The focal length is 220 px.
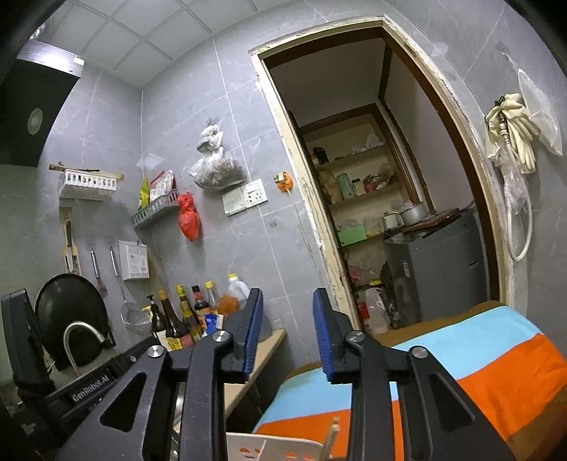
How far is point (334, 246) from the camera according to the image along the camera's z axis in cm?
75.9

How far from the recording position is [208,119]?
0.819 meters

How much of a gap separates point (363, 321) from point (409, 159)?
1417mm

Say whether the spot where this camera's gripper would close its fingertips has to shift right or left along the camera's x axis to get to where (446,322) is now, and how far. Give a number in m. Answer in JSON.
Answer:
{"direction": "right", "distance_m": 0.351}

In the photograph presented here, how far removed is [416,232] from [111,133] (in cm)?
175.8

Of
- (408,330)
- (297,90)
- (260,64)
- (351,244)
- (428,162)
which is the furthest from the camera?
(351,244)

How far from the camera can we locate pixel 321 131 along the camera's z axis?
194.4 cm

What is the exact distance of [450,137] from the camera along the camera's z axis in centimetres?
66.5

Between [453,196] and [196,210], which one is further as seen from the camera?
[453,196]

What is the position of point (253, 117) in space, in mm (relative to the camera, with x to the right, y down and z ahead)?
(-127, -485, 764)

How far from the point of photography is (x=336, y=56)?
106.2cm

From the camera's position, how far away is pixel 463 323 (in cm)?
31.9

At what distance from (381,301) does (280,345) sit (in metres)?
1.060

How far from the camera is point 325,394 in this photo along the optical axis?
31.2 cm

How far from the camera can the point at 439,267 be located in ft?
2.981

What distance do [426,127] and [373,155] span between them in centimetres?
81.7

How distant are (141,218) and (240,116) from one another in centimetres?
61.0

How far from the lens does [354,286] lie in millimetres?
1684

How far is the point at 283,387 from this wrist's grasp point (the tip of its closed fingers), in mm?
383

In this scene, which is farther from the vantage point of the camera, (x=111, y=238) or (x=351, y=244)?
(x=351, y=244)

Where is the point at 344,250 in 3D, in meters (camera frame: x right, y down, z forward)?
(0.540, 0.098, 1.937)

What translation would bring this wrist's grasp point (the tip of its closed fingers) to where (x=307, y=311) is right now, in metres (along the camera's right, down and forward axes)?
(0.078, 0.219, 0.610)

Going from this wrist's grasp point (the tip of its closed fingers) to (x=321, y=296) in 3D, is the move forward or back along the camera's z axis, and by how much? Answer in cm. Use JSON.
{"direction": "back", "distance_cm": 2.0}

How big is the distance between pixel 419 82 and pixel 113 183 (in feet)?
4.597

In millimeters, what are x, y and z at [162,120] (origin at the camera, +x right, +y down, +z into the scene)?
(-660, -638, 905)

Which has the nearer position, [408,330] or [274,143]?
[408,330]

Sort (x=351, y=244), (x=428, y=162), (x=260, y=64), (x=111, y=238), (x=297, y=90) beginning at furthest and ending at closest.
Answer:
(x=351, y=244)
(x=297, y=90)
(x=428, y=162)
(x=260, y=64)
(x=111, y=238)
